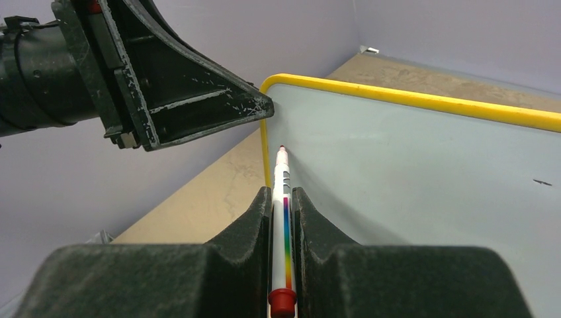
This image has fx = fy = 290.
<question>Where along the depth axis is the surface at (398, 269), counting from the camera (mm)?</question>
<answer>Approx. 32 millimetres.</answer>
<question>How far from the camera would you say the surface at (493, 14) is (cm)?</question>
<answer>Approx. 46.6 centimetres.</answer>
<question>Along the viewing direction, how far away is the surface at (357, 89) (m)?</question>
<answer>Approx. 0.163 metres.</answer>
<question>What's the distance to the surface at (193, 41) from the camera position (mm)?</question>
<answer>Approx. 501 millimetres.</answer>
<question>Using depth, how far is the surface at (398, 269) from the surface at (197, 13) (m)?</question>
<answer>Approx. 0.552 metres.</answer>
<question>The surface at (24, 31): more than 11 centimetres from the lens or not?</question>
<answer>Yes.</answer>
